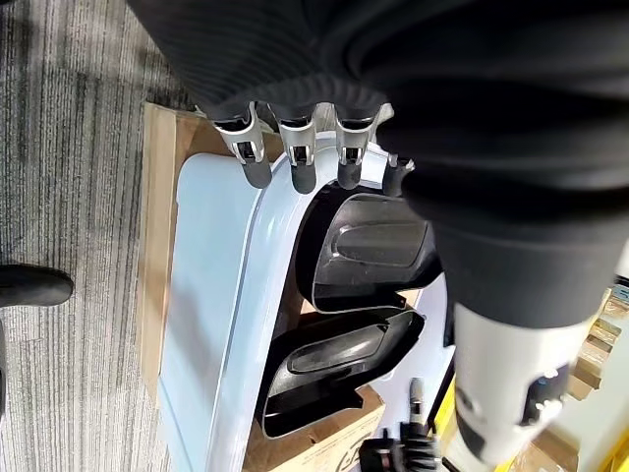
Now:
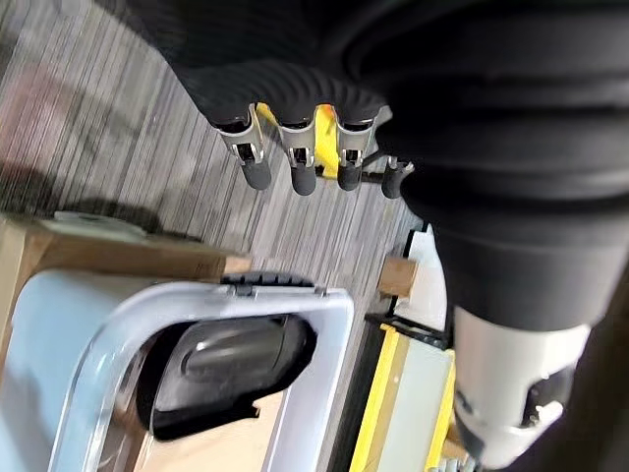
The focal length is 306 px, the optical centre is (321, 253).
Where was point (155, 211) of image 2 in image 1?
hidden
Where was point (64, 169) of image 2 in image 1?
hidden
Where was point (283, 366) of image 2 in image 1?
[420, 266]
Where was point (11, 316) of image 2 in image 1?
[175, 196]
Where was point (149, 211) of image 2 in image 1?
hidden
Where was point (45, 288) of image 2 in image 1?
[200, 168]
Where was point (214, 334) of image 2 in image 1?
[357, 221]
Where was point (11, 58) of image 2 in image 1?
out of view
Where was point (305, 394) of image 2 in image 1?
[437, 299]
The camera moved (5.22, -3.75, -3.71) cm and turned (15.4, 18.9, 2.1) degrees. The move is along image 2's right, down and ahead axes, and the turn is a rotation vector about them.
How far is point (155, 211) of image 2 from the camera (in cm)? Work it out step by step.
In image 1: hidden, so can't triangulate
Estimated depth ≈ 61.7 cm
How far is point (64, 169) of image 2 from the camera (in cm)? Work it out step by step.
In image 1: hidden, so can't triangulate
Estimated depth ≈ 48.9 cm
